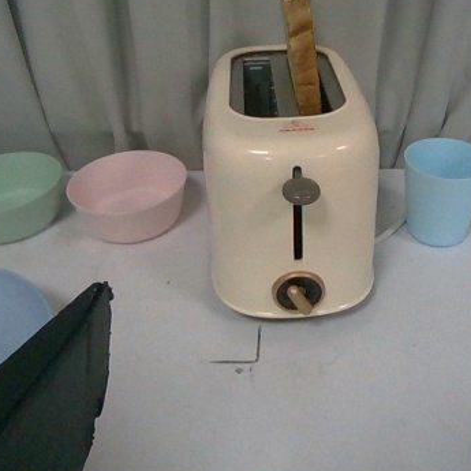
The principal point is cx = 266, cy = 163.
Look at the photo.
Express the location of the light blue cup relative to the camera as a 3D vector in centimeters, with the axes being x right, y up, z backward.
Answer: 16.1, -3.7, -47.8
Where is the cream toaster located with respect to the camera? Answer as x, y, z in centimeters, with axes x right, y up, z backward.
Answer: 1.6, -0.9, -35.5
